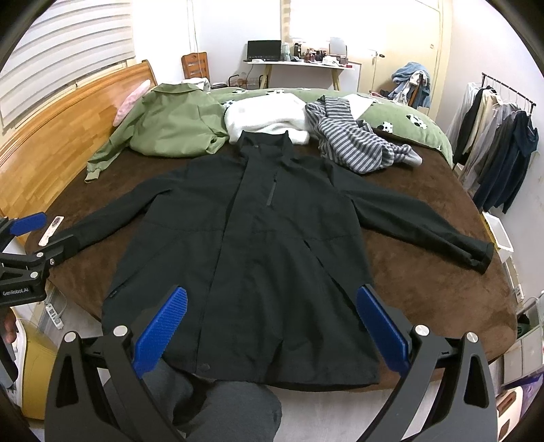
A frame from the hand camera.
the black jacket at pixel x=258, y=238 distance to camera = 18.0 inches
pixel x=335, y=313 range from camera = 13.4 inches
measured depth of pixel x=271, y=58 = 66.0 inches
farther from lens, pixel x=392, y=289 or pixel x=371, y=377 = Pixel x=392, y=289
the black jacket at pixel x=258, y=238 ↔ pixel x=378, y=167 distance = 20.3 inches
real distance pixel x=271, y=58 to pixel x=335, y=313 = 92.1 inches
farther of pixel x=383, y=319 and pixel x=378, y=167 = Pixel x=378, y=167
